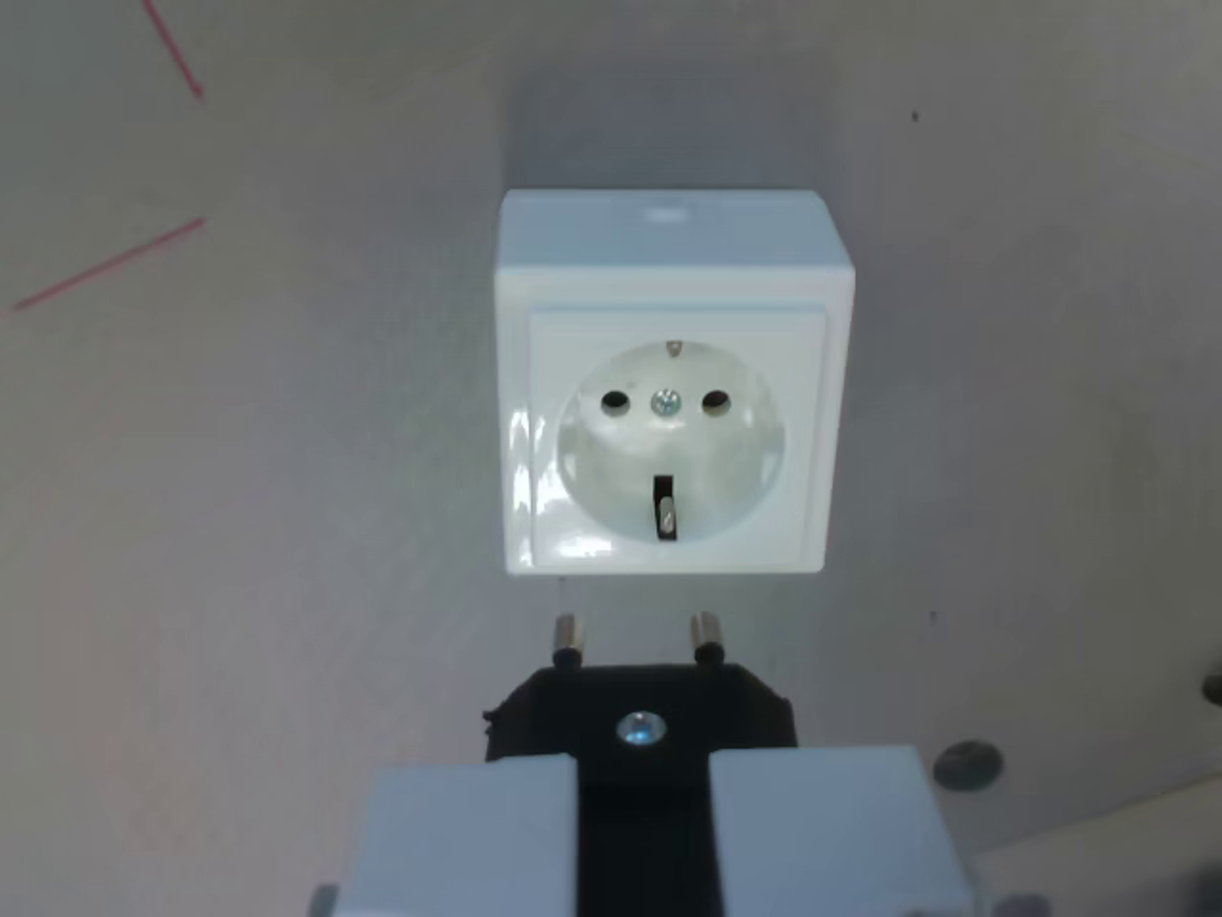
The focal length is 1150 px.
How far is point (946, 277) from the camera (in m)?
0.239
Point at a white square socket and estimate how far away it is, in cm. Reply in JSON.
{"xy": [673, 323], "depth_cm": 18.5}
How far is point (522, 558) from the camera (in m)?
0.211
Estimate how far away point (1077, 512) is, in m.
0.267
